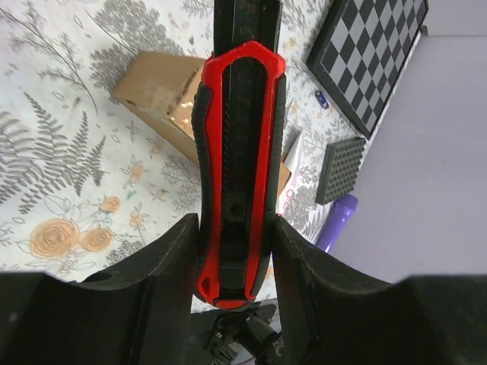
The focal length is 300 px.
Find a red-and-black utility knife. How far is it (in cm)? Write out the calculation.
Pixel: (237, 121)
Endpoints: (198, 150), (279, 157)
Apparent span = √((279 - 198)² + (157 - 150)²) = 81 px
Real span ≈ 3.1 cm
Depth = focal length × real span / apparent span = 300 × 3.1 / 81 = 11.5 cm
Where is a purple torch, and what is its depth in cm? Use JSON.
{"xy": [344, 208], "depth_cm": 67.6}
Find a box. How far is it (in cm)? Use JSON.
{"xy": [157, 87], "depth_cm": 22.4}
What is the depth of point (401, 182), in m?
0.726
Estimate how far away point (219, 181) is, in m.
0.116
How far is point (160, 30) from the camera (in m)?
0.274
